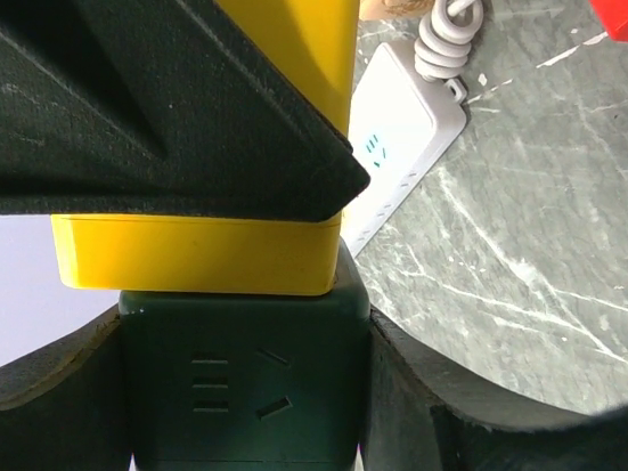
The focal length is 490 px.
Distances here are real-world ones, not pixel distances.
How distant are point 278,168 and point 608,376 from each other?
27.8cm

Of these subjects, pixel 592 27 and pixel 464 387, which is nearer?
pixel 464 387

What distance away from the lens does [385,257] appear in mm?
446

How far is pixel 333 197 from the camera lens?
9.0 cm

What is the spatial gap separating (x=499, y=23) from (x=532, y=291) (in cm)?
16.1

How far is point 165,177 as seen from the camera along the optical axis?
8.1cm

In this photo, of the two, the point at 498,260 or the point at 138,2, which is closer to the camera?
the point at 138,2

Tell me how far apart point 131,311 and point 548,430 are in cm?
8.5

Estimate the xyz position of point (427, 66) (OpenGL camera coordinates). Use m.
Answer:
(0.070, 0.104, -0.312)

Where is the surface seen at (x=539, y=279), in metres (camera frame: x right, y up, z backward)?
(0.137, -0.027, -0.311)

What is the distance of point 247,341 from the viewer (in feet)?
0.350

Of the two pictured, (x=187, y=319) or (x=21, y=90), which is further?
(x=187, y=319)

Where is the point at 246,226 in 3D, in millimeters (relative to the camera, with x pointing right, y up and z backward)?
(-14, 2, -99)

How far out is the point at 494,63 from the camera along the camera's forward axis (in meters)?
0.306

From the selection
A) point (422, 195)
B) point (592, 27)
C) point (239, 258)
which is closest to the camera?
point (239, 258)

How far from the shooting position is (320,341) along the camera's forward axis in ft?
0.355

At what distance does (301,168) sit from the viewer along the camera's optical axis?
8.5cm

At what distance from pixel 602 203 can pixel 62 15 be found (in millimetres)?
271

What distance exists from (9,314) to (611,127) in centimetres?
61.1

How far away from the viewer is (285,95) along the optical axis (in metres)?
0.081

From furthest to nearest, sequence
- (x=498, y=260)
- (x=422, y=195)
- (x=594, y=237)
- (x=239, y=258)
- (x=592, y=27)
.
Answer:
(x=422, y=195)
(x=498, y=260)
(x=594, y=237)
(x=592, y=27)
(x=239, y=258)

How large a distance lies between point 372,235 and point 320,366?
1.132 ft

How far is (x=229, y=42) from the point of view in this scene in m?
0.076
